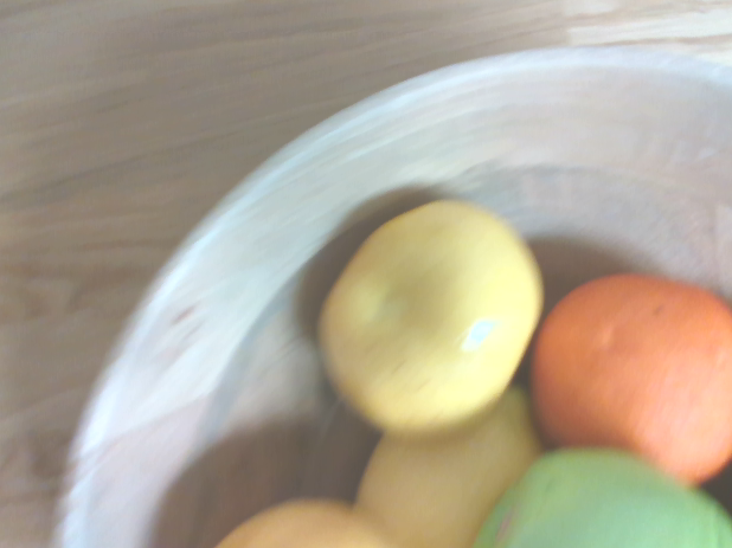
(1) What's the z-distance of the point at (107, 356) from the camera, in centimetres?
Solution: 31.9 centimetres
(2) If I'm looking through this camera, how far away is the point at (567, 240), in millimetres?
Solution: 289 millimetres
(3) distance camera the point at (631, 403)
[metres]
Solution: 0.241 metres
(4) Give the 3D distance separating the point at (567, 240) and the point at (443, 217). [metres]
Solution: 0.063 metres
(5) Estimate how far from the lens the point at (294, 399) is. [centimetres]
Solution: 30.5 centimetres
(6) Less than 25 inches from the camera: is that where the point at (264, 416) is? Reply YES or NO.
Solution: YES
